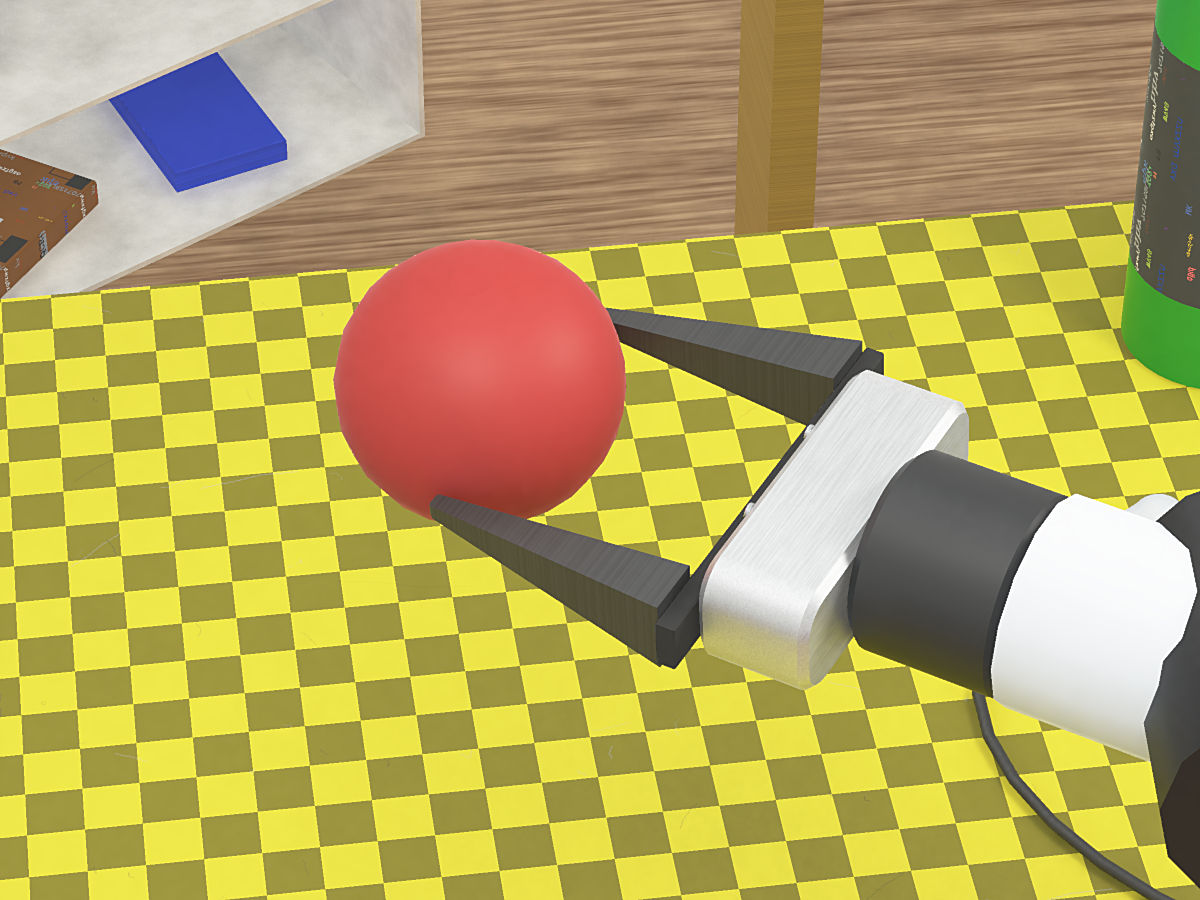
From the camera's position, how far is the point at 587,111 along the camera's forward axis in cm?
329.4

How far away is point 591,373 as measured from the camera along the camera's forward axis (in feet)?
3.538

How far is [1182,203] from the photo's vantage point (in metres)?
1.537

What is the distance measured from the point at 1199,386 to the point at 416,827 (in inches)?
15.36

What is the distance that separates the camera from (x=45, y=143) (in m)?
3.250

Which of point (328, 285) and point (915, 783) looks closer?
point (915, 783)

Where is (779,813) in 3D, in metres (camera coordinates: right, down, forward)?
(0.064, 0.129, 1.410)

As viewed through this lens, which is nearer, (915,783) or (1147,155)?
(915,783)

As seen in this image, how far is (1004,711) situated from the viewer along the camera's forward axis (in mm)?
1449

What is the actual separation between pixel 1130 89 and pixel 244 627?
196.1 cm

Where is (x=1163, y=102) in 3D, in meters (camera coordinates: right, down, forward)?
(0.217, -0.134, 1.521)

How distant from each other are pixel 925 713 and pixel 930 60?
6.420 feet

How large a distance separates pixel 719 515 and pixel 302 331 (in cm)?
20.2

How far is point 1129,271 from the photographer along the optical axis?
5.223ft

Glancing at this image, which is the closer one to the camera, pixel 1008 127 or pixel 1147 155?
pixel 1147 155

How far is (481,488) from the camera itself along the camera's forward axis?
1.076m

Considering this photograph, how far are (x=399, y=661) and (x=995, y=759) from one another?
0.734 feet

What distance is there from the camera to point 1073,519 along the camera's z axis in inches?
40.20

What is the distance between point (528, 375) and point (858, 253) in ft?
1.991

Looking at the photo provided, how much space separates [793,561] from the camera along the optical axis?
103.1 centimetres

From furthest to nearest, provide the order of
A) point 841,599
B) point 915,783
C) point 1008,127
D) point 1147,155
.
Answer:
point 1008,127 → point 1147,155 → point 915,783 → point 841,599

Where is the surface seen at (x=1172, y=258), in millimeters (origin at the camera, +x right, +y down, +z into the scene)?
(225, -75, 1555)

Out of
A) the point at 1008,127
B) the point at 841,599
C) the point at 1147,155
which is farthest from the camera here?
the point at 1008,127
